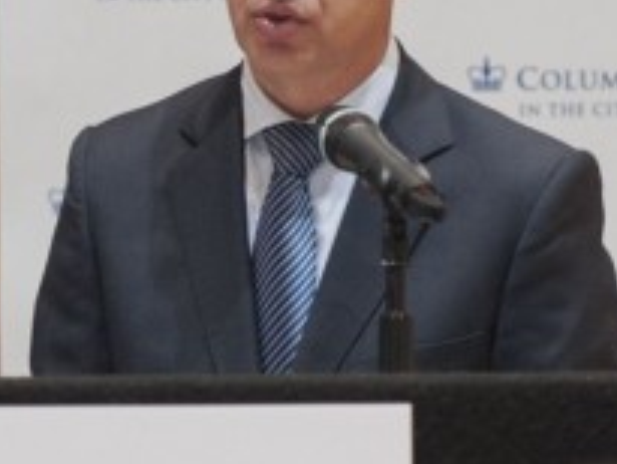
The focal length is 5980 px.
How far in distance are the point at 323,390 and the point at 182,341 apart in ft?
5.97

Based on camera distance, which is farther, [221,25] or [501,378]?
[221,25]

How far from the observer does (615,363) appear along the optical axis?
25.8ft

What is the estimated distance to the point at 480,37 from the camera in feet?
40.0

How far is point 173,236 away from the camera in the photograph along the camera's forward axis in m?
8.10

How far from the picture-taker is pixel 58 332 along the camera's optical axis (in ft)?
26.5

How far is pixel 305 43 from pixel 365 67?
0.57 feet

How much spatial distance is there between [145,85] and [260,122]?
155 inches

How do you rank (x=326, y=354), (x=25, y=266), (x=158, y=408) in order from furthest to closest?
(x=25, y=266) > (x=326, y=354) > (x=158, y=408)

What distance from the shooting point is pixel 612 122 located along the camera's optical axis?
12158 millimetres

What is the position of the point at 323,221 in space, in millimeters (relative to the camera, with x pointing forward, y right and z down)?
(8063, 20, -14)

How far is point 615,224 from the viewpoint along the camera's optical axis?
1220 centimetres

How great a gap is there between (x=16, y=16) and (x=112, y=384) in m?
6.08

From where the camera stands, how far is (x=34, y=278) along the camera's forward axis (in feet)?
40.1

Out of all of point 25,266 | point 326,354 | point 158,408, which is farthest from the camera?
point 25,266

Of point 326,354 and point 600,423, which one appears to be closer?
point 600,423

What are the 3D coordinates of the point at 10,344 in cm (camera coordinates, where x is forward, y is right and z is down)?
(1220, -61, 23)

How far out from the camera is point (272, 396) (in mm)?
6095

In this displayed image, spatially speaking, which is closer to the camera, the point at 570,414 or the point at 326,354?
the point at 570,414

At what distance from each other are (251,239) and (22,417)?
6.49ft

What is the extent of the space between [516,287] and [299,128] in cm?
50

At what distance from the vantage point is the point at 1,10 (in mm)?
12155

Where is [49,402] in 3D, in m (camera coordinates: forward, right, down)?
(6.12, -0.26, 0.17)
